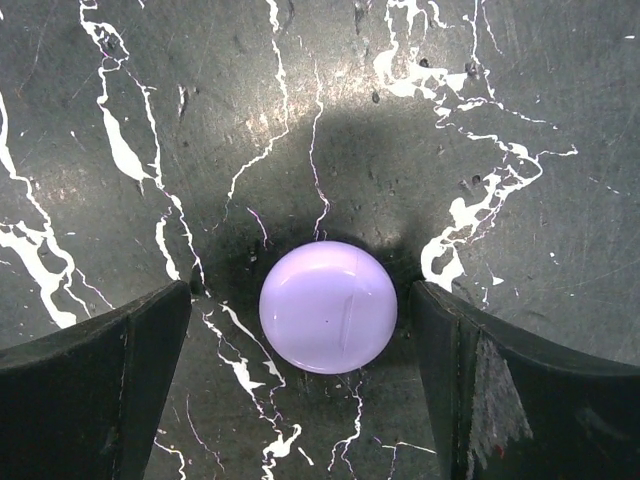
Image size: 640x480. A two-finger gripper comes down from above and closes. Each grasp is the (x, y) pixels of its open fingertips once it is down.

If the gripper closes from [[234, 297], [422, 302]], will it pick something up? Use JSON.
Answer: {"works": true}

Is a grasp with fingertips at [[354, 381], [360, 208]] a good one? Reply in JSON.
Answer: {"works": true}

